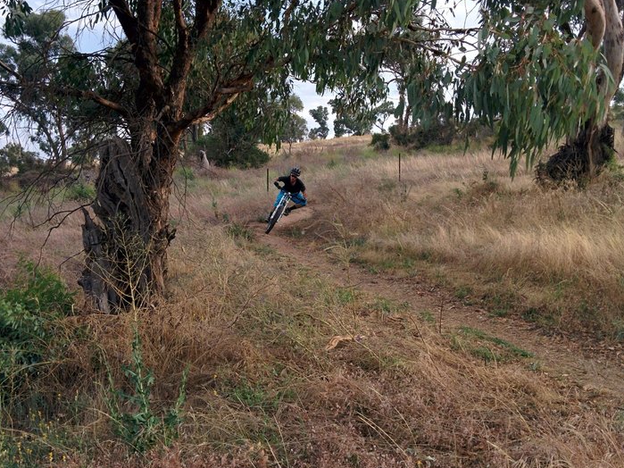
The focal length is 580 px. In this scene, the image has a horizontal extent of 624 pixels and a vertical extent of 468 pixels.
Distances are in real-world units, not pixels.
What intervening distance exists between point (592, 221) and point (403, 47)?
4.19 m

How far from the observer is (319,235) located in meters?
10.5

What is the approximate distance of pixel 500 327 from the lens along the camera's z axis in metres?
5.70

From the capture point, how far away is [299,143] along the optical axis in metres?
49.3

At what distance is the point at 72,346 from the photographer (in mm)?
4623

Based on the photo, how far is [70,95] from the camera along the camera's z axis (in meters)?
5.24

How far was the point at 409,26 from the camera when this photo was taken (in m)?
4.95

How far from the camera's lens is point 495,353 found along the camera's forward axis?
4.81 m

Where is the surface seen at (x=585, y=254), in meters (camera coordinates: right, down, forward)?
(3.03, 0.23, 6.39)

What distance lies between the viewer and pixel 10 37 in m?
6.45

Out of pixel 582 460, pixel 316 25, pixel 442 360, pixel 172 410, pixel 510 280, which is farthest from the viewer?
pixel 510 280

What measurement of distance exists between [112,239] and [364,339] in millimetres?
2438

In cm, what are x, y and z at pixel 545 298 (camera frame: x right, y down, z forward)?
(243, 67, 600)

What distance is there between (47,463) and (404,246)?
6420 millimetres

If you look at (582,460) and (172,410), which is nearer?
(582,460)

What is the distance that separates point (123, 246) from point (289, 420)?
215cm

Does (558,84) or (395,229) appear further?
(395,229)

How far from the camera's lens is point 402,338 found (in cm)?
492

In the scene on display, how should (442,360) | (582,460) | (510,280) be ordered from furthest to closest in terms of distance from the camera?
(510,280) → (442,360) → (582,460)

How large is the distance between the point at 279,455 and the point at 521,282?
430cm

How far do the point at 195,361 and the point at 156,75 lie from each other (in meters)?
2.67

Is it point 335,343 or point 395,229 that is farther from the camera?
point 395,229

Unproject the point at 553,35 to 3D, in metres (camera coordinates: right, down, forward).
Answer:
(1.59, -1.31, 3.78)
